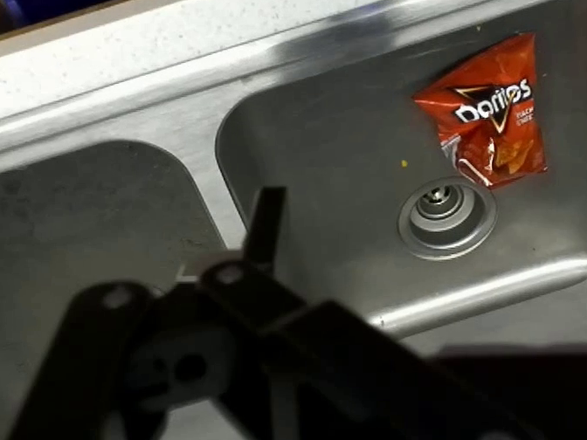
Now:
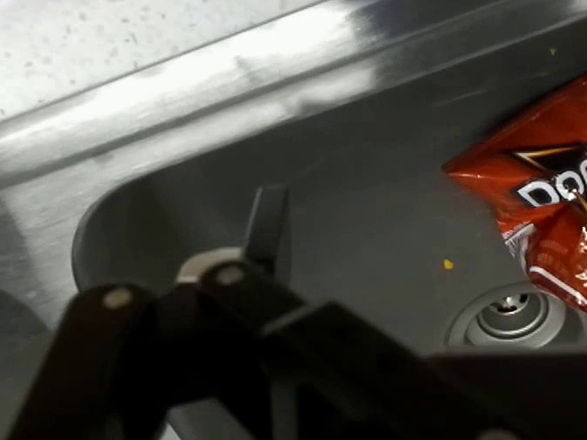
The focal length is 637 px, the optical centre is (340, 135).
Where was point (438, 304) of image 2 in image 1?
[396, 190]
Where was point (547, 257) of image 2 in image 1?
[469, 153]
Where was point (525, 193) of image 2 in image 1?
[459, 113]
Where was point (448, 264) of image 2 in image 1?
[404, 163]
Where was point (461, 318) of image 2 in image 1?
[407, 203]
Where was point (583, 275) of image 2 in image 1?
[489, 166]
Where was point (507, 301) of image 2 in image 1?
[436, 195]
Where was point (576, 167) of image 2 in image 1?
[489, 98]
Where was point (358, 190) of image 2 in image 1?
[353, 112]
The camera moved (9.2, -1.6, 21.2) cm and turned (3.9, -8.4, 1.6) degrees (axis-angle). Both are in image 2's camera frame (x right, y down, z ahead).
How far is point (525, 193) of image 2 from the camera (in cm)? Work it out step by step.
Match in image 1: (459, 113)
Lens distortion: small
Corrected for the turn = (459, 113) rotated by (-3.9, 8.4, -1.6) degrees = (559, 152)
Shift in y = 152 - 193 = -41 px
Pixels from centre = 152 - 135 = 17 px
Depth = (focal length * move down - pixels from centre * move ahead) / shift = (637 * (-1.6) - 17 * 21.2) / (-41) = (-1019.2 - 360.4) / (-41) = -1379.6 / (-41) = 33.6 cm
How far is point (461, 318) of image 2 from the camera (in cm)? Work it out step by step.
Match in image 1: (407, 203)
Lens distortion: small
Corrected for the turn = (407, 203) rotated by (-3.9, 8.4, -1.6) degrees = (507, 246)
Shift in y = 246 - 318 = -72 px
Pixels from centre = 246 - 135 = 111 px
Depth = (focal length * move down - pixels from centre * move ahead) / shift = (637 * (-1.6) - 111 * 21.2) / (-72) = (-1019.2 - 2353.2) / (-72) = -3372.4 / (-72) = 46.8 cm
